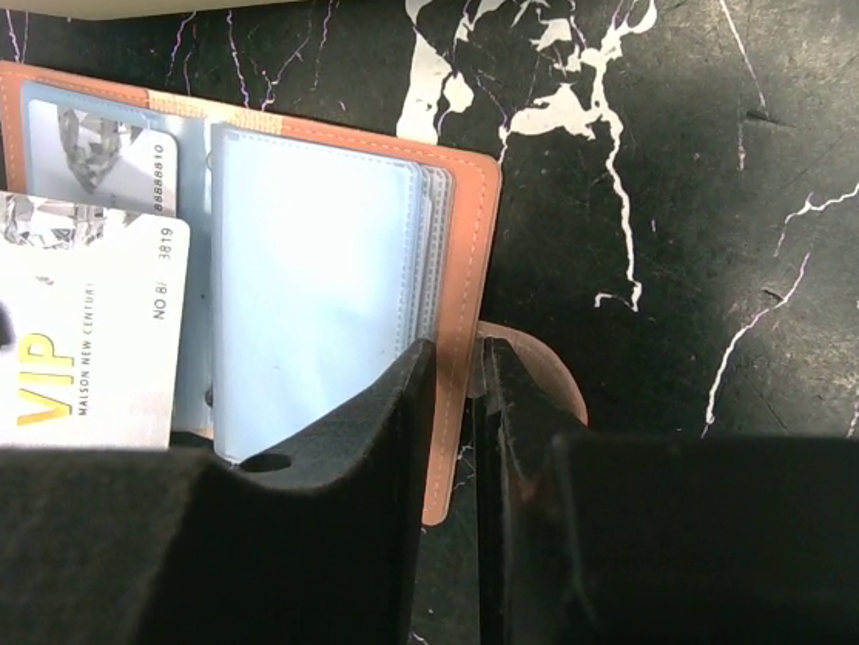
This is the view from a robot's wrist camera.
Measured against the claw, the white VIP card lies left.
